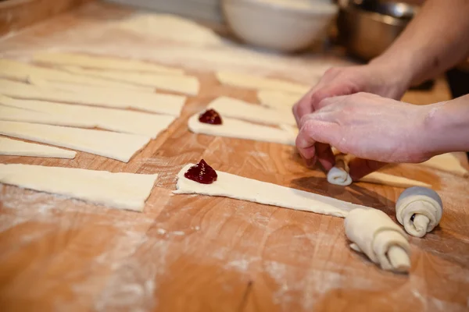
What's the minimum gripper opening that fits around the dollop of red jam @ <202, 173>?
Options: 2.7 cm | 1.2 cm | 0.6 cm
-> 2.7 cm
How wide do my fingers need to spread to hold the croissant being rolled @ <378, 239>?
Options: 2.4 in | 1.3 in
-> 1.3 in
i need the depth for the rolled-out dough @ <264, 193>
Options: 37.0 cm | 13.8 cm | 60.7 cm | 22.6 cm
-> 60.7 cm
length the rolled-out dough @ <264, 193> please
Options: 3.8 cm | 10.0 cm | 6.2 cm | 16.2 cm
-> 16.2 cm
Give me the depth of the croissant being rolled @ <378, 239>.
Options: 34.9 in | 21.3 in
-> 21.3 in
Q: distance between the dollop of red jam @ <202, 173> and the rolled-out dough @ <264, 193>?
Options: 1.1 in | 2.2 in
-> 2.2 in
